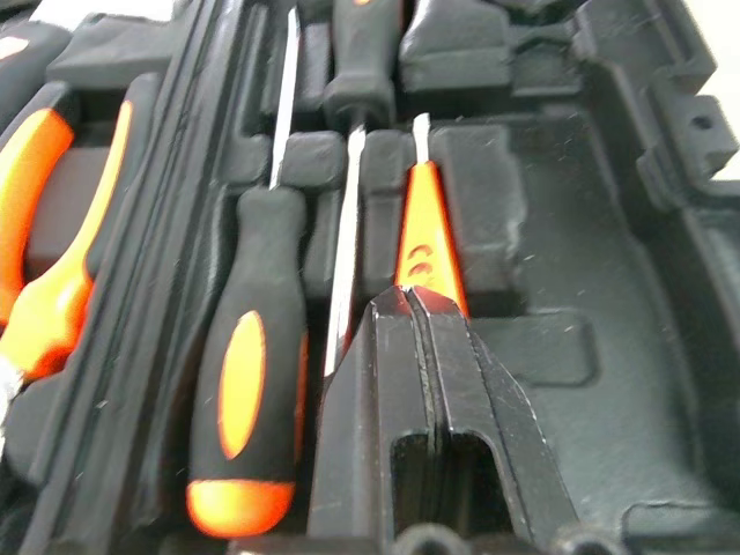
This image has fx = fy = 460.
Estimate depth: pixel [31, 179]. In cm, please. Approximately 14.3 centimeters.
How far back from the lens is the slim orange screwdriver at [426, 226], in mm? It's about 115 millimeters away.
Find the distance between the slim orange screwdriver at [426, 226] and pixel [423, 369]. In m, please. 0.043 meters
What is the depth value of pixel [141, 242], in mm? 118 millimeters from the camera.
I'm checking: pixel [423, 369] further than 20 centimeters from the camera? no
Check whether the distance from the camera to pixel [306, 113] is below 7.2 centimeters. no
